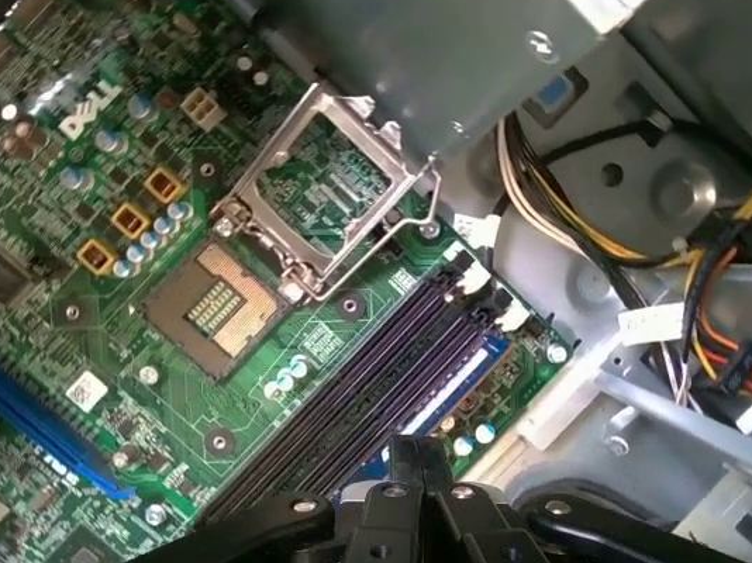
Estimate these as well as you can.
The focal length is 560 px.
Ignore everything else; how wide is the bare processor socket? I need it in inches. Approximately 1.6 inches
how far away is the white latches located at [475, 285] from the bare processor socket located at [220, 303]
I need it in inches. Approximately 3.8 inches
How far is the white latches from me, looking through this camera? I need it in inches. Approximately 8.0 inches
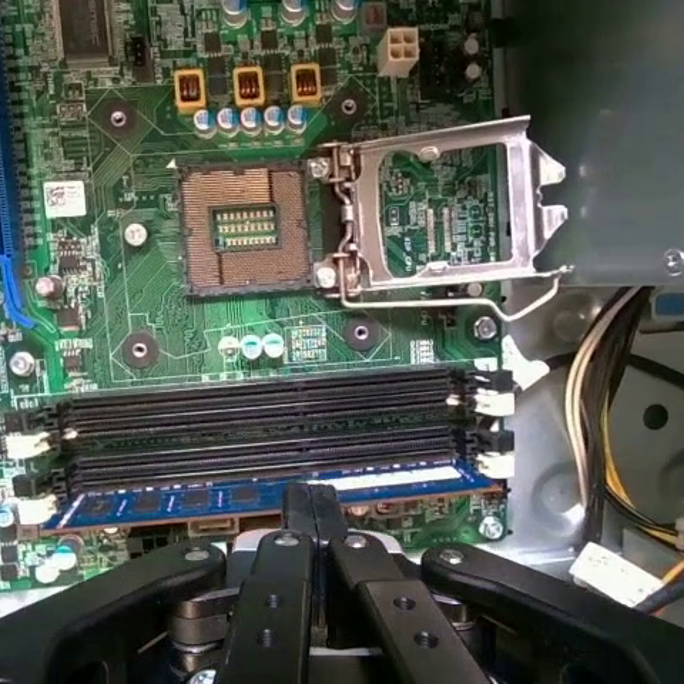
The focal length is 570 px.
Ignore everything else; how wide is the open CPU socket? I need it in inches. Approximately 1.6 inches
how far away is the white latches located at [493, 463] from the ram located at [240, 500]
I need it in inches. Approximately 3.3 inches
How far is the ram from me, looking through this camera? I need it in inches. Approximately 7.0 inches
